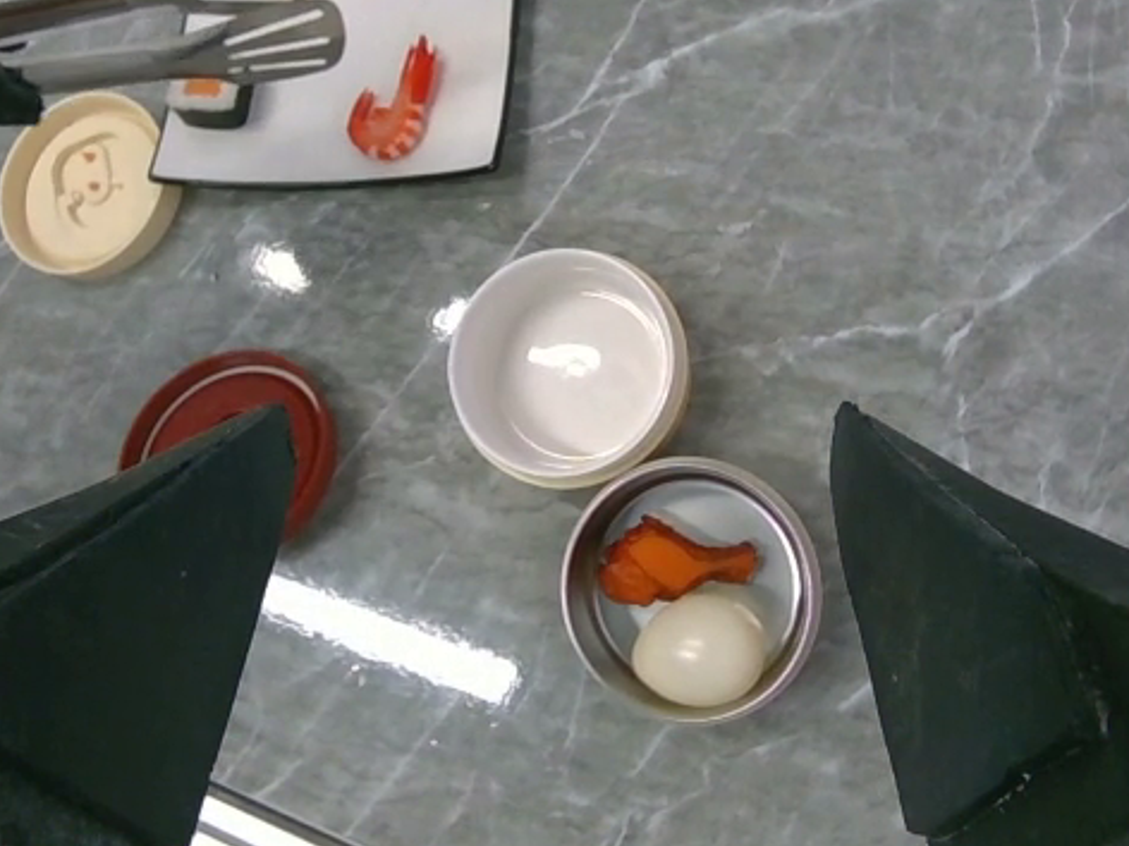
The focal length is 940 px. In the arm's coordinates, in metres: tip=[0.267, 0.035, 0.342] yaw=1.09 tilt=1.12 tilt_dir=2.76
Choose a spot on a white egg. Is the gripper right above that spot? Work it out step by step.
White egg: at (699, 648)
Spot straight below the gripper: (725, 502)
Gap right in the image ≈ -0.011 m
Gap up in the image ≈ -0.064 m
Image right, in the arm's axes = (cos(yaw), sin(yaw)) = (cos(1.09), sin(1.09)) = (0.462, 0.887)
Image up, in the arm's axes = (-sin(yaw), cos(yaw)) = (-0.887, 0.462)
Move = gap right * image right + gap up * image up = -0.011 * (0.462, 0.887) + (-0.064) * (-0.887, 0.462) = (0.052, -0.039) m
Target = tip + move = (0.267, 0.035) + (0.052, -0.039) = (0.319, -0.004) m
Distance to move = sqrt(0.052^2 + (-0.039)^2) = 0.065 m
Lined up (within 0.02 m)? 0.065 >= 0.02, so no
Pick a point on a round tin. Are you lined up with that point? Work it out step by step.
Round tin: at (783, 558)
Spot straight below the gripper: (725, 502)
Gap right in the image ≈ 0.026 m
Gap up in the image ≈ -0.026 m
Image right, in the arm's axes = (cos(yaw), sin(yaw)) = (cos(1.09), sin(1.09)) = (0.462, 0.887)
Image up, in the arm's axes = (-sin(yaw), cos(yaw)) = (-0.887, 0.462)
Move = gap right * image right + gap up * image up = 0.026 * (0.462, 0.887) + (-0.026) * (-0.887, 0.462) = (0.035, 0.011) m
Target = tip + move = (0.267, 0.035) + (0.035, 0.011) = (0.302, 0.046) m
Distance to move = sqrt(0.035^2 + 0.011^2) = 0.037 m
Lined up (within 0.02 m)? 0.037 >= 0.02, so no
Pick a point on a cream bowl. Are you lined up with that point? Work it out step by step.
Cream bowl: at (568, 364)
Spot straight below the gripper: (725, 502)
Gap right in the image ≈ -0.078 m
Gap up in the image ≈ 0.070 m
Image right, in the arm's axes = (cos(yaw), sin(yaw)) = (cos(1.09), sin(1.09)) = (0.462, 0.887)
Image up, in the arm's axes = (-sin(yaw), cos(yaw)) = (-0.887, 0.462)
Move = gap right * image right + gap up * image up = -0.078 * (0.462, 0.887) + 0.070 * (-0.887, 0.462) = (-0.098, -0.037) m
Target = tip + move = (0.267, 0.035) + (-0.098, -0.037) = (0.169, -0.002) m
Distance to move = sqrt((-0.098)^2 + (-0.037)^2) = 0.105 m
Lined up (within 0.02 m)? 0.105 >= 0.02, so no
